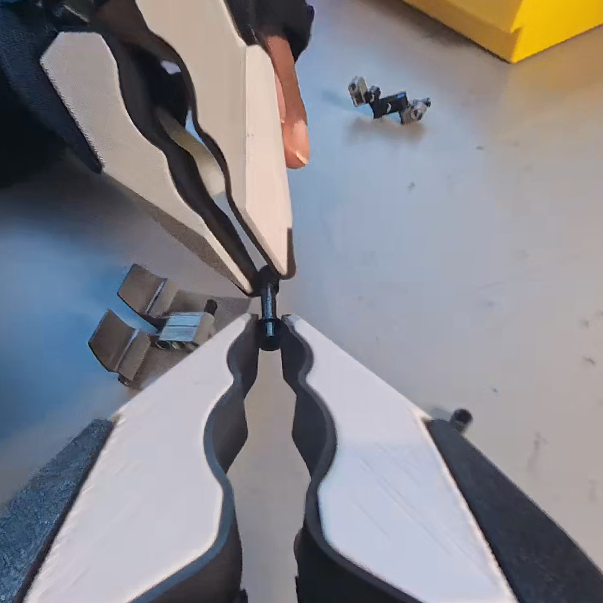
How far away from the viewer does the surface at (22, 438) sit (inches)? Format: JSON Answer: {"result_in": 7.8}
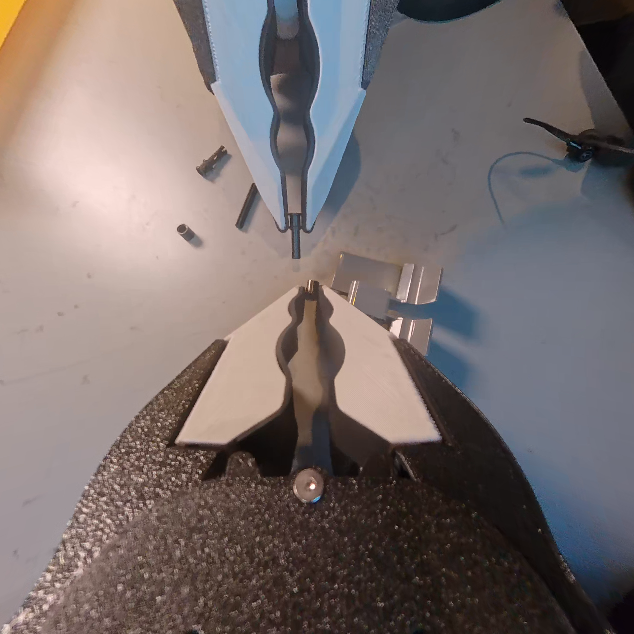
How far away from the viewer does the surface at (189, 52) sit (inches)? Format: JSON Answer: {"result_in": 7.9}
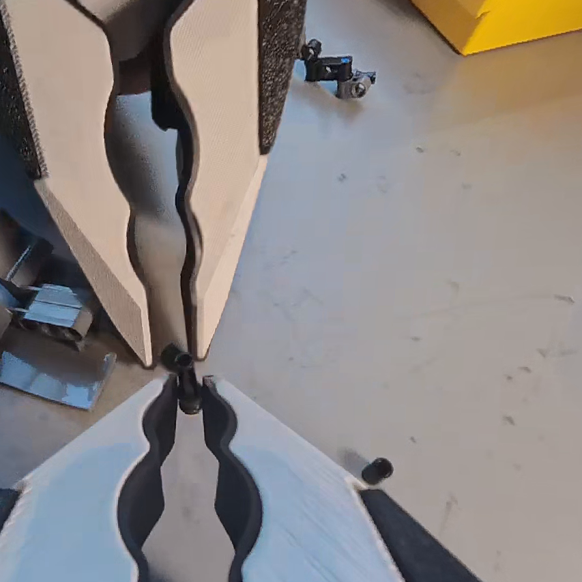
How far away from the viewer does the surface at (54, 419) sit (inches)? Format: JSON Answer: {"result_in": 6.4}
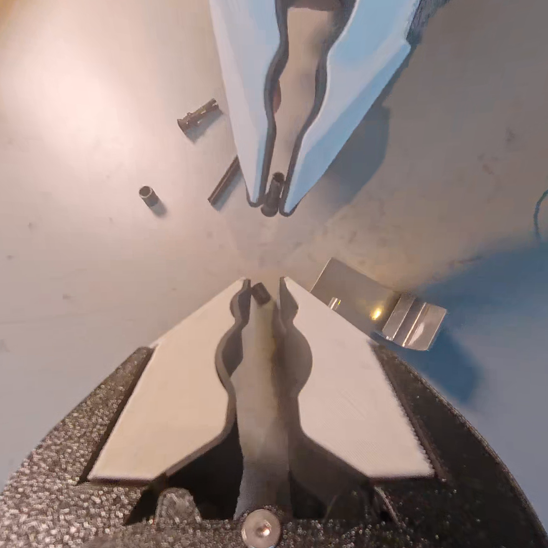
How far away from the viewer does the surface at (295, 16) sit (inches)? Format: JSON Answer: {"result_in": 8.6}
